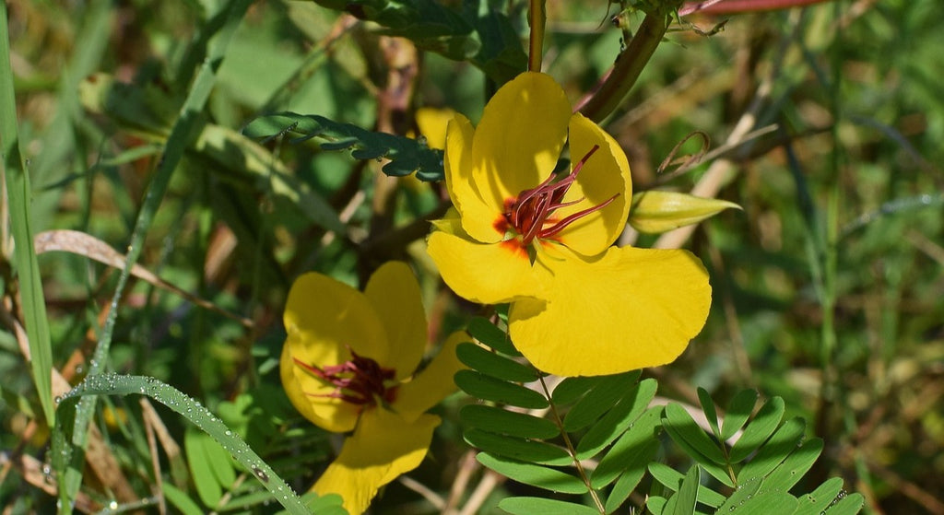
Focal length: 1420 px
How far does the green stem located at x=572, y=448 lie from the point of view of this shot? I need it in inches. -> 6.8 in
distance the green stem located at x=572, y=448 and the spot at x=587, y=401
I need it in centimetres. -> 0.7 cm
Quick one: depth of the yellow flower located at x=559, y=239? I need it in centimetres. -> 18.0 cm
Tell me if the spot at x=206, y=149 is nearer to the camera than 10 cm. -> no
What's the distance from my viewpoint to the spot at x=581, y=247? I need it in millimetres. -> 178 mm
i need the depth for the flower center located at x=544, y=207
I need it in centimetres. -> 17.6 cm
